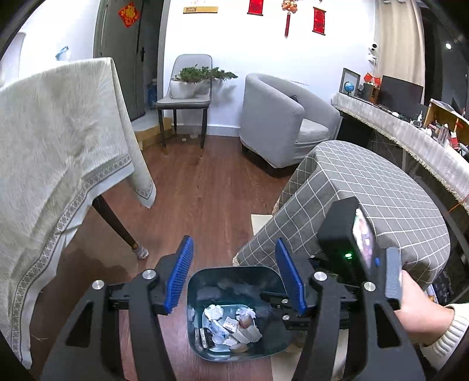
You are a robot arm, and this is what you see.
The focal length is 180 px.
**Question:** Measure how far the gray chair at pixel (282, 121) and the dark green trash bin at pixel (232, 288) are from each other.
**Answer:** Approximately 91.6 cm.

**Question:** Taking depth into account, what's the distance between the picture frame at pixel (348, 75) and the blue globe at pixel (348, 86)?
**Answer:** Approximately 15.6 cm.

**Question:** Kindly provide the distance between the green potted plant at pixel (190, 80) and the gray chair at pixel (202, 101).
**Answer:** Approximately 19.2 cm.

